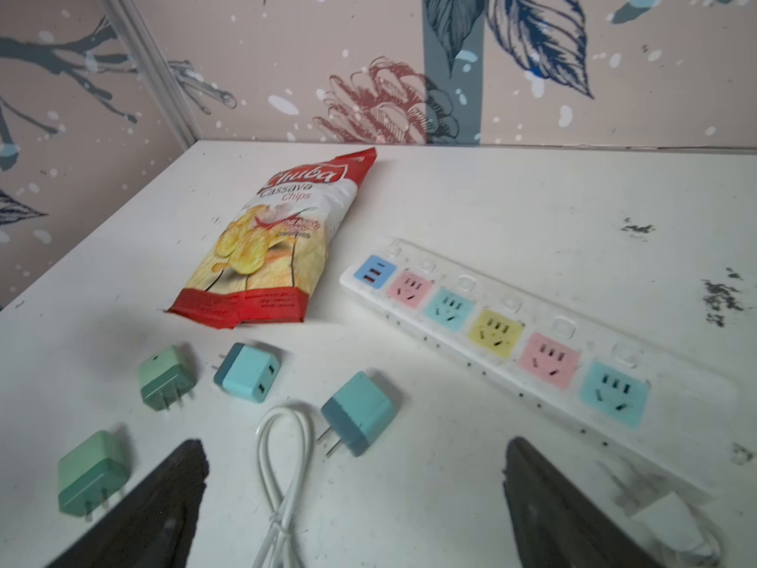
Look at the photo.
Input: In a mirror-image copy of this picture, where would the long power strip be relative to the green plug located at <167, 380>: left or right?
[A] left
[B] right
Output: A
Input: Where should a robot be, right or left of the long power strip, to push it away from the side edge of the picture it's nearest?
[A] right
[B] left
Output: A
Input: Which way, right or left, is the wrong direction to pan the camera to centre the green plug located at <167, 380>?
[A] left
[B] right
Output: B
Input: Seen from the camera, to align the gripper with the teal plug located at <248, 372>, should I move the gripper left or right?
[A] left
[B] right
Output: A
